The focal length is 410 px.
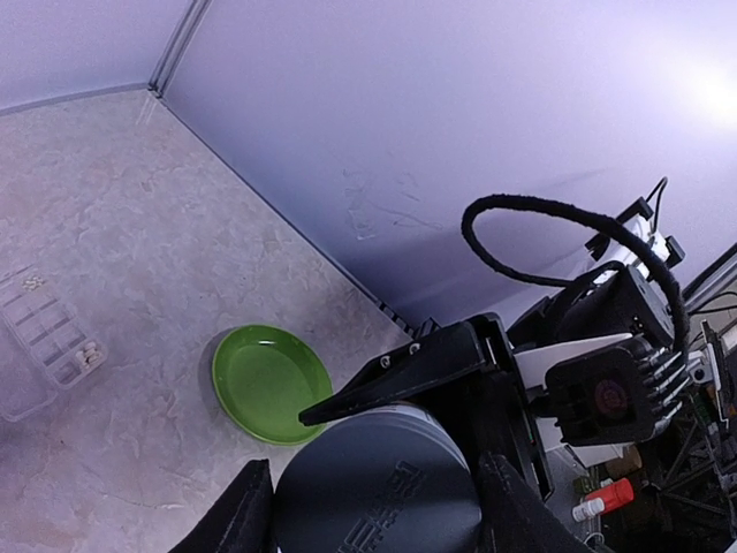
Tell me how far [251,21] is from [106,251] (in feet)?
1.61

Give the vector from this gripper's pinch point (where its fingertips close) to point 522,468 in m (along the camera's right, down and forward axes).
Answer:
(0.065, 0.033, 0.062)

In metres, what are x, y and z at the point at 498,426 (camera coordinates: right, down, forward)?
(0.057, 0.066, 0.166)

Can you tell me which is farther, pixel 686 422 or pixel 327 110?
pixel 686 422

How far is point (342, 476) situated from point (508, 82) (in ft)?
1.99

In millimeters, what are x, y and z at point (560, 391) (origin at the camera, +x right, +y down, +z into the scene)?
(73, 44, 141)

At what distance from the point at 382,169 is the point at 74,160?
0.48 meters

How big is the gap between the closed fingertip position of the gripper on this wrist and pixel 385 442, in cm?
1.4

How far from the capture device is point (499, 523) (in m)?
0.07

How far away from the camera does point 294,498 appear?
84mm

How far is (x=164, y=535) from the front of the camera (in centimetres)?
27.0

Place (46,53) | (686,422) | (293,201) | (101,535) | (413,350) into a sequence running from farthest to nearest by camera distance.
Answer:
1. (686,422)
2. (293,201)
3. (46,53)
4. (101,535)
5. (413,350)

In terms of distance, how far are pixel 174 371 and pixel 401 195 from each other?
45.6cm

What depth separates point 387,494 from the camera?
8.3cm

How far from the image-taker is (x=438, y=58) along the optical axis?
21.99 inches

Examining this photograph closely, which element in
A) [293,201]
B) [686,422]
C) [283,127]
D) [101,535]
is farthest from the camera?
[686,422]

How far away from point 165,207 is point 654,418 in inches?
22.53

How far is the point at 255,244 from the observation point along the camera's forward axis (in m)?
0.58

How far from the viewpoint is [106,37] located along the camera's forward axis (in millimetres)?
502

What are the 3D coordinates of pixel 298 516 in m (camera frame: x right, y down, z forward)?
(-0.016, 0.055, 0.082)

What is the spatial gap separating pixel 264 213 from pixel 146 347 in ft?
1.07

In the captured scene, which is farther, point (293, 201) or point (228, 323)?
point (293, 201)

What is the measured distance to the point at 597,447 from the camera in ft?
2.42

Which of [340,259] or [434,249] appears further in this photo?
[340,259]

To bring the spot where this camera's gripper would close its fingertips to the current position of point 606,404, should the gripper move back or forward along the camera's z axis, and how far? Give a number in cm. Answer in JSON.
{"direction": "forward", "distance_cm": 2.7}

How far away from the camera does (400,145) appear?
640 millimetres

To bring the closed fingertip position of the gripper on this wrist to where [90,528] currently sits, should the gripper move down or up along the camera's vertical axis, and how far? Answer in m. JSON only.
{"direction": "down", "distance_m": 0.154}
